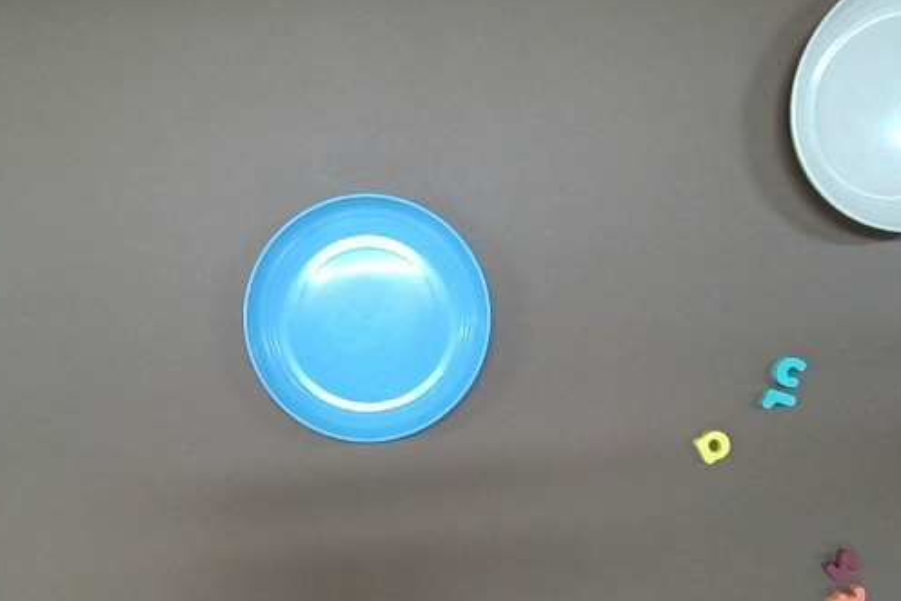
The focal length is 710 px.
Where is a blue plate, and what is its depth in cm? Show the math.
Pixel: (369, 316)
Opposite edges: (242, 318), (491, 318)
Span in pixels = 491 − 242 = 249 px
Actual span ≈ 20.0 cm
Distance = focal length × actual span ÷ span in pixels = 710 × 20.0 ÷ 249 = 57.0 cm
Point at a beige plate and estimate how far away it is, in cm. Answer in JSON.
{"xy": [881, 98], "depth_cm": 54.7}
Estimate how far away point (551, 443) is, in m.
0.60
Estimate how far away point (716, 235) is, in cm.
56.9
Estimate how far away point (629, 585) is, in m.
0.61
